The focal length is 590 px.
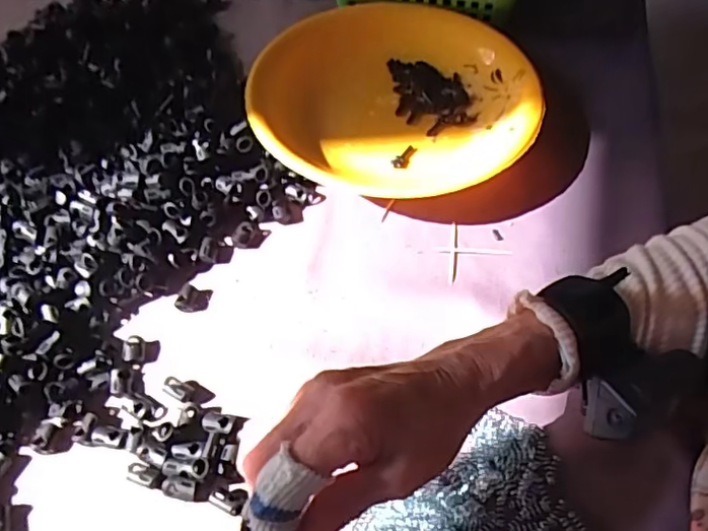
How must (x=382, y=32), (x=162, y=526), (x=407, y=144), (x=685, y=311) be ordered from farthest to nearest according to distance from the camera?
(x=382, y=32) > (x=407, y=144) > (x=162, y=526) > (x=685, y=311)

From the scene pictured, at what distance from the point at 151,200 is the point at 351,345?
7.71 inches

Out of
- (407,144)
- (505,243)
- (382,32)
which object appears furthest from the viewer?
(382,32)

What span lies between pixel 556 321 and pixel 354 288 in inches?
7.10

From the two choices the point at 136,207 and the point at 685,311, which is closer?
the point at 685,311

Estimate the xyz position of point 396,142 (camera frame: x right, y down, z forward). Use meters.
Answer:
(0.040, -0.105, 0.536)

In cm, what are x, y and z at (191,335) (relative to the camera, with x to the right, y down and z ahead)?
(-11.5, 5.3, 43.2)

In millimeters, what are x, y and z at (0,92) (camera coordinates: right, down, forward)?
(-289, -138, 538)

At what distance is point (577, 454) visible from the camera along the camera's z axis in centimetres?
34.9

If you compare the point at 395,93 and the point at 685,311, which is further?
the point at 395,93

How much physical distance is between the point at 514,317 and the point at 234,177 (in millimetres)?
270

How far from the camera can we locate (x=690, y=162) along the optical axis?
1260 millimetres

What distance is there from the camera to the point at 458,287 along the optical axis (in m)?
0.44

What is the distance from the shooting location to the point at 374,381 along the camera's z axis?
0.25 metres

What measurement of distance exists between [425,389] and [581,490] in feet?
0.53

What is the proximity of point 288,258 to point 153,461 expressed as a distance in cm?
18.1

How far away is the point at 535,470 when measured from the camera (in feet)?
1.14

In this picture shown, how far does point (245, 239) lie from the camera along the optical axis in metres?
0.48

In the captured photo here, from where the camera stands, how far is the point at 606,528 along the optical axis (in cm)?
32.0

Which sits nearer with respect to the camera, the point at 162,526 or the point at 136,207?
the point at 162,526

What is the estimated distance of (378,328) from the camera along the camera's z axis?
1.376ft

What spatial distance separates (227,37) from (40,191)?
0.26m

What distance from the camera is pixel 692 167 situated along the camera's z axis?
1263mm
